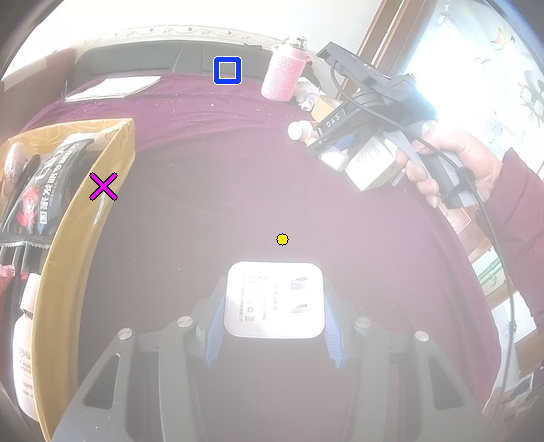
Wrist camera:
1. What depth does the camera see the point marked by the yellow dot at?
160 mm.
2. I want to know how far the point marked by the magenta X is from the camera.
108 mm.
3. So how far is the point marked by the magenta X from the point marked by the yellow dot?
141 mm.
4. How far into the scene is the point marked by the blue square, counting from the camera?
1006 mm.
